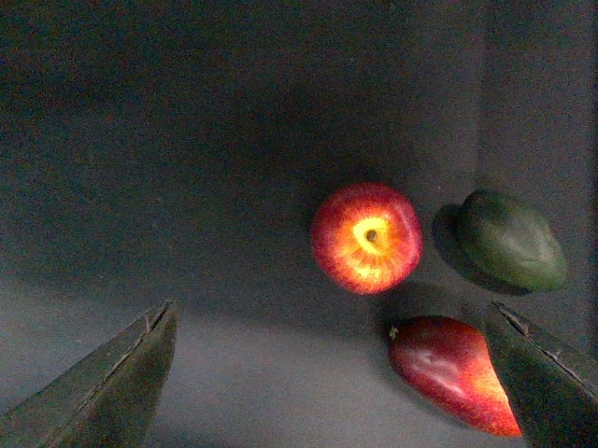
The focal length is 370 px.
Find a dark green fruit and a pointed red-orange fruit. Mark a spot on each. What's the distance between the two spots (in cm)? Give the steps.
Dark green fruit: at (511, 239), depth ≈ 27.7 cm
Pointed red-orange fruit: at (448, 372), depth ≈ 24.7 cm
Offset in the image plane ≈ 10.6 cm
Depth offset = 27.7 − 24.7 = 3.0 cm
Distance = √(offset in the image plane² + depth offset²) = √(10.6² + 3.0²) = 11.0 cm
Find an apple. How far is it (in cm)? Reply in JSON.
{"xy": [366, 238], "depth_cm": 25.7}
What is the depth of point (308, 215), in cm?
31.3
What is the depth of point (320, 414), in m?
0.285
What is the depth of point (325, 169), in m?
0.322
